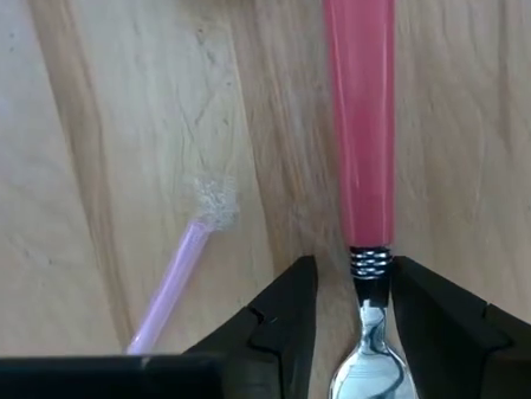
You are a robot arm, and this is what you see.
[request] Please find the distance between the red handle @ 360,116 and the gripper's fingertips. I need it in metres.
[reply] roughly 0.04 metres
